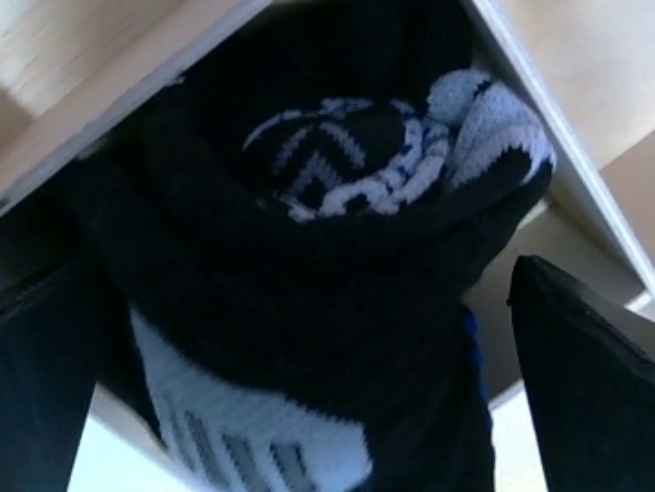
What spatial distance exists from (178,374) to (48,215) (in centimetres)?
6.1

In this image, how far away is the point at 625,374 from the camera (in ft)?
0.309

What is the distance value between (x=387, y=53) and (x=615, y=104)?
0.082 meters

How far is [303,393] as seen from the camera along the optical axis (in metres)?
0.118

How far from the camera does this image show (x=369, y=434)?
0.123m

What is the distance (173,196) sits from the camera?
12.0cm

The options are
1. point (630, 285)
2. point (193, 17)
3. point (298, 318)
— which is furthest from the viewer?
point (630, 285)

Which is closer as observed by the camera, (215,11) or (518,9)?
(215,11)

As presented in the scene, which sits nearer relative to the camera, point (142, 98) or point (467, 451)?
point (142, 98)

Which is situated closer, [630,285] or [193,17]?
[193,17]

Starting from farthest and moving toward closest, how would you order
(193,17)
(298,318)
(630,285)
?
(630,285) → (193,17) → (298,318)

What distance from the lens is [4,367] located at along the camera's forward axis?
103 mm

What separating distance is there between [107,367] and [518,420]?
5.83 inches

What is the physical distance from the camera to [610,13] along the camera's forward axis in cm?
17.5

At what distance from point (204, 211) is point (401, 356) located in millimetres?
41

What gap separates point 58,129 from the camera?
138 millimetres

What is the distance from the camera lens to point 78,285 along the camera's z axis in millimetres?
130

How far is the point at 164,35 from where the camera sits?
5.58 inches

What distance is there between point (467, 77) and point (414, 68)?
11mm

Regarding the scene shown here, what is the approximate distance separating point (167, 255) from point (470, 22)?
73 mm

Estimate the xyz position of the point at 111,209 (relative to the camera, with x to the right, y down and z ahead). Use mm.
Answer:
(-37, -6, 123)

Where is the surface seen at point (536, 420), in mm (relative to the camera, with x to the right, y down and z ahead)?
(39, 33, 136)

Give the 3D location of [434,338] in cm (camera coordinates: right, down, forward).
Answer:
(1.9, 1.6, 12.6)
